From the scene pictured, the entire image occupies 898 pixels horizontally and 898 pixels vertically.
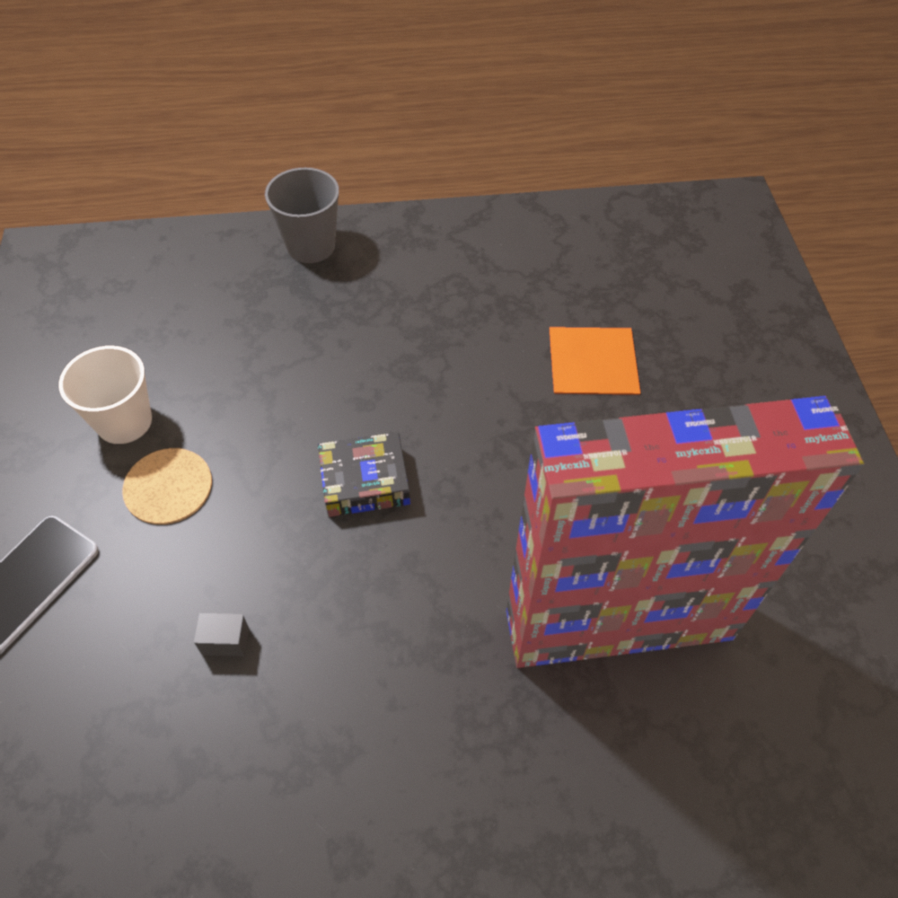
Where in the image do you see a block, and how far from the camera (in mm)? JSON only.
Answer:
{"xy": [221, 634], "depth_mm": 781}

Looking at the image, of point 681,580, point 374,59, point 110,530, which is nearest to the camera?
point 681,580

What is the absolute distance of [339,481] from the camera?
0.871m

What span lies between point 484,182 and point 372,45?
0.652 meters

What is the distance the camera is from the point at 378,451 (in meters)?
0.892

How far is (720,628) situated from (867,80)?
2.171 m

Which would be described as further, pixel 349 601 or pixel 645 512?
pixel 349 601

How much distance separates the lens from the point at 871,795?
0.739 m

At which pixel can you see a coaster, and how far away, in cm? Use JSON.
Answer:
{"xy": [167, 486], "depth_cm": 89.7}

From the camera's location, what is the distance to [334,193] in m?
1.046

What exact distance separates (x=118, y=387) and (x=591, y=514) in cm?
59.4

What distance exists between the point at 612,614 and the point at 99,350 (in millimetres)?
580

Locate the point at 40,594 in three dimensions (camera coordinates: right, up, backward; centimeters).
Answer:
(-38.4, -13.7, -82.5)

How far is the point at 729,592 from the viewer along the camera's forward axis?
2.342ft

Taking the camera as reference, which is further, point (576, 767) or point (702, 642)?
point (702, 642)

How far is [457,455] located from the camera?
0.926 meters

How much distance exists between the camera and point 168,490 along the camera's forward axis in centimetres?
89.4

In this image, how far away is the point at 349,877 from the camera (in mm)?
700

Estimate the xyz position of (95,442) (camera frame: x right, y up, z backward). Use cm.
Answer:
(-37.6, 0.7, -93.1)
